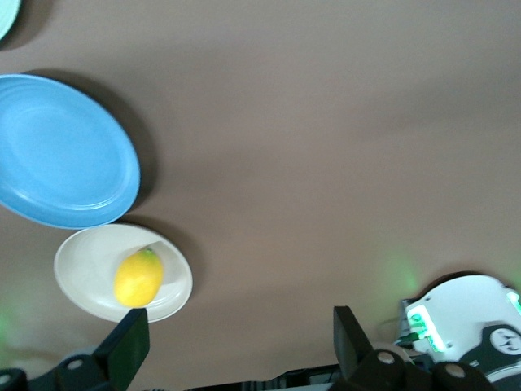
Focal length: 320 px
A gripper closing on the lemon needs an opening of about 6 cm.
